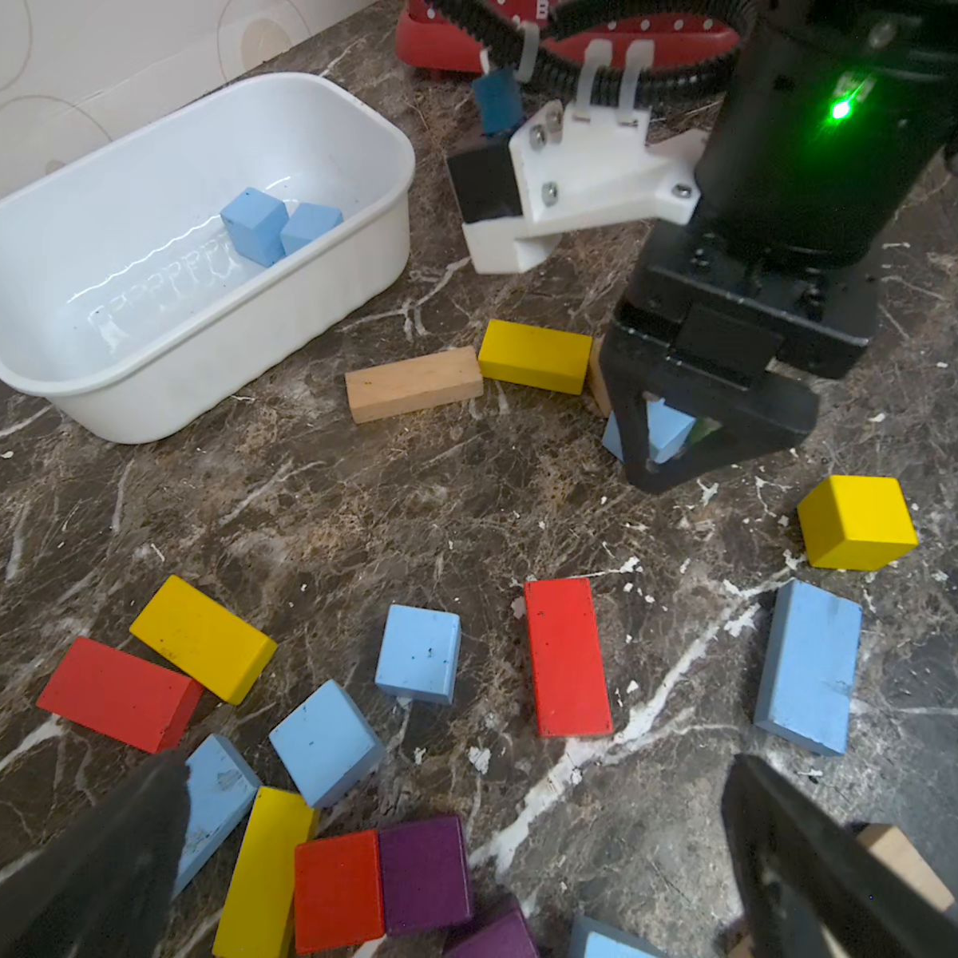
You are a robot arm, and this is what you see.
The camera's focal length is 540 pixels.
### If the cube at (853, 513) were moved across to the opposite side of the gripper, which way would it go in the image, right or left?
left

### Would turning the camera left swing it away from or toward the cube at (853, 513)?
away from

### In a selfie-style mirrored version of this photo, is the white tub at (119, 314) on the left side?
no

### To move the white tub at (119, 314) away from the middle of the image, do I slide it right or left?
left

